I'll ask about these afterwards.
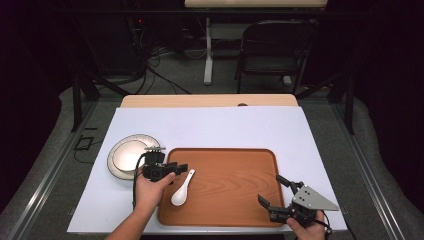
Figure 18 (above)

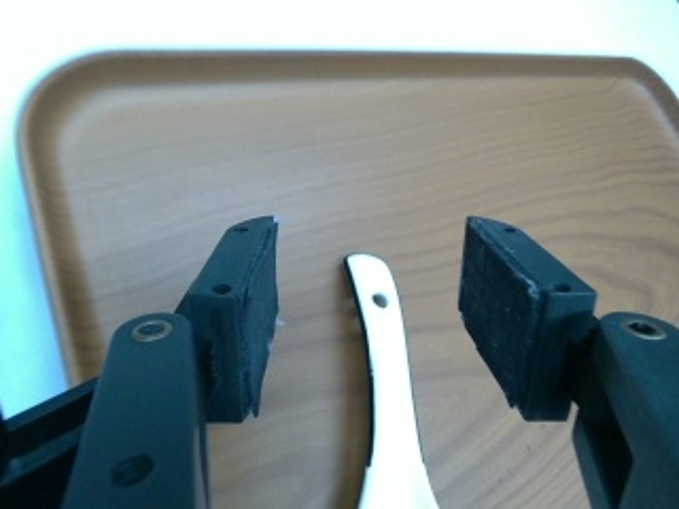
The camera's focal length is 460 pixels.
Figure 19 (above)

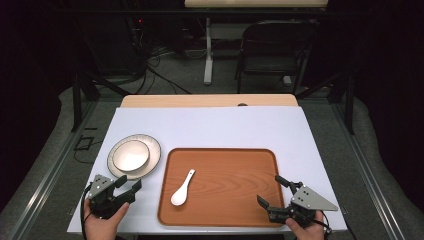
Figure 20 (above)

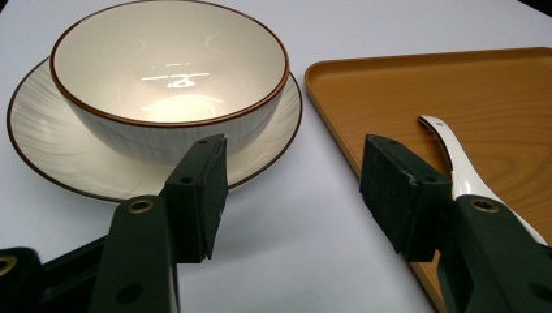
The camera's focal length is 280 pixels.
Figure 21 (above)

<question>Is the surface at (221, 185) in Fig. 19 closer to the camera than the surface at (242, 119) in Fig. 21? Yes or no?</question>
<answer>no</answer>
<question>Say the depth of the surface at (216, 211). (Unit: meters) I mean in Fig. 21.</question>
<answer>0.090</answer>
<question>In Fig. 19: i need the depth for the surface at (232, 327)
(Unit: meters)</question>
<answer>0.078</answer>
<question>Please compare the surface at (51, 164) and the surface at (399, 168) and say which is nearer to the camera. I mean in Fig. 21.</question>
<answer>surface at (399, 168)</answer>
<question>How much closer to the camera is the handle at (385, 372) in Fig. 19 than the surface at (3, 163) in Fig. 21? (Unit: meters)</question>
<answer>0.032</answer>
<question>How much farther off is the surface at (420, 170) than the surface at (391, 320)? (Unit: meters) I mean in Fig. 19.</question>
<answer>0.049</answer>
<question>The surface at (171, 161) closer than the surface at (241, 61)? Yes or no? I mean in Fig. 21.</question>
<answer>yes</answer>
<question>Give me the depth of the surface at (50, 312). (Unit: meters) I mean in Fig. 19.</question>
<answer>0.121</answer>
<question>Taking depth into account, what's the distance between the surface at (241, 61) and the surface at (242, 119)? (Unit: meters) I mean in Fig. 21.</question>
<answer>0.064</answer>
